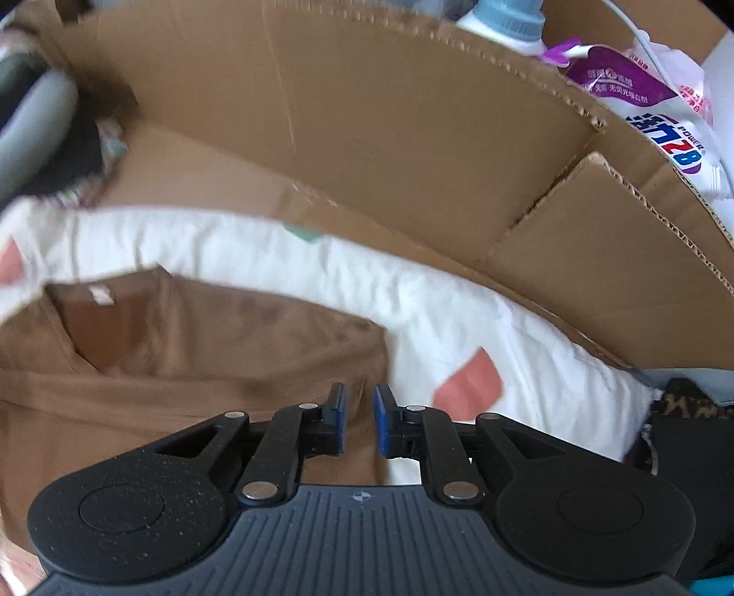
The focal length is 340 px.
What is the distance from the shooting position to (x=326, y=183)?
31.4 cm

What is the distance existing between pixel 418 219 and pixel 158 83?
30.1 cm

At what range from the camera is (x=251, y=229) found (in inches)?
13.52

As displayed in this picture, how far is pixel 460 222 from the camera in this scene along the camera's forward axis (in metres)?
0.265

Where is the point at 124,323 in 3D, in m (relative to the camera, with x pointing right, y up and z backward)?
(-0.255, -0.015, -0.314)

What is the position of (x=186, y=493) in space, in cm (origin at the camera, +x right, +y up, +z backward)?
(-3.2, -3.4, -5.2)

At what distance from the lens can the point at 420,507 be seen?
53 mm

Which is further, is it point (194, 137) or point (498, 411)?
point (194, 137)

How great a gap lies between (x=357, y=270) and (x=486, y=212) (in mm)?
132

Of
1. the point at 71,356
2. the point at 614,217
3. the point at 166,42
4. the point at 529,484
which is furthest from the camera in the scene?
the point at 71,356

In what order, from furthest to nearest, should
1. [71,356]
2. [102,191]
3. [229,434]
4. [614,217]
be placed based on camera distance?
[102,191] > [71,356] > [614,217] > [229,434]

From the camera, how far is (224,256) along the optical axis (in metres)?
0.329

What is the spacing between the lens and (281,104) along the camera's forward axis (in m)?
0.227

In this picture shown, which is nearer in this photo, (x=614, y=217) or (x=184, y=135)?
(x=614, y=217)

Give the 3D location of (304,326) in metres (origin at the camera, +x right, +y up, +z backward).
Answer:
(-0.048, -0.014, -0.302)

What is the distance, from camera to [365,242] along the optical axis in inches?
13.47

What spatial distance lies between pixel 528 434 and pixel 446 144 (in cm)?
17.5

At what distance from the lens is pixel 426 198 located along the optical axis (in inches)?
10.21

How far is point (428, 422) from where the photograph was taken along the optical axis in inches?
3.51

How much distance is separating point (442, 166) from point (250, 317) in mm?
207

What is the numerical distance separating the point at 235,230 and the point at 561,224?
30.1cm

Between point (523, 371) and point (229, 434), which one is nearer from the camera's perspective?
point (229, 434)

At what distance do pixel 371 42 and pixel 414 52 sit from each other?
0.079 feet
